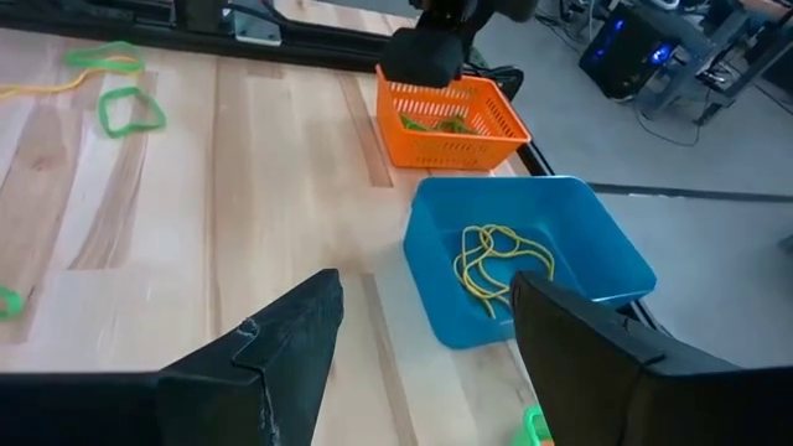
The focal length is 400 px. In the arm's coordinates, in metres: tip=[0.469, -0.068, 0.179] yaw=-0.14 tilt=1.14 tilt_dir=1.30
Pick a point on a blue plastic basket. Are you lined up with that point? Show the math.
Blue plastic basket: at (582, 223)
Going straight down, the gripper lands: below the image
Offset right in the image ≈ 0.214 m
Offset up in the image ≈ 0.202 m
Image right, in the arm's axes = (cos(yaw), sin(yaw)) = (cos(-0.14), sin(-0.14)) = (0.990, -0.140)
Image up, in the arm's axes = (-sin(yaw), cos(yaw)) = (0.140, 0.990)
Move = offset right · image right + offset up · image up = 0.214 · (0.990, -0.140) + 0.202 · (0.140, 0.990) = (0.240, 0.170) m
Target = tip + move = (0.469, -0.068) + (0.240, 0.170) = (0.709, 0.102) m
Distance to move = √(0.240² + 0.170²) = 0.294 m
Lined up (within 0.02 m)? 0.294 ≥ 0.02, so no
